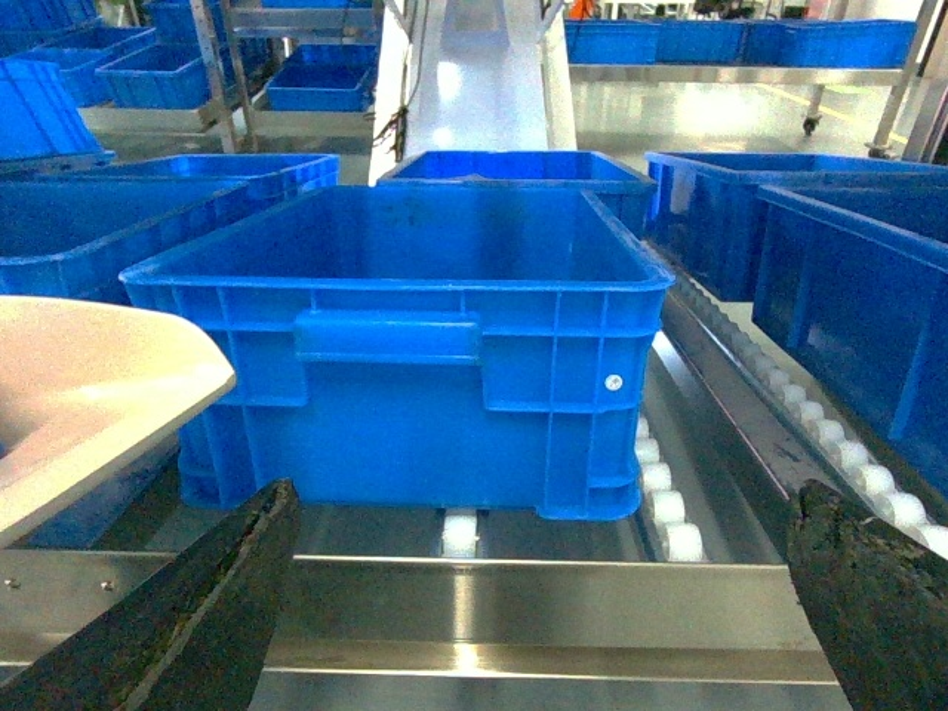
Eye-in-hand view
- required lateral move for the blue crate @ (x=416, y=341): left
- forward TCP travel left to the blue crate @ (x=416, y=341) (centimeters): 21.1
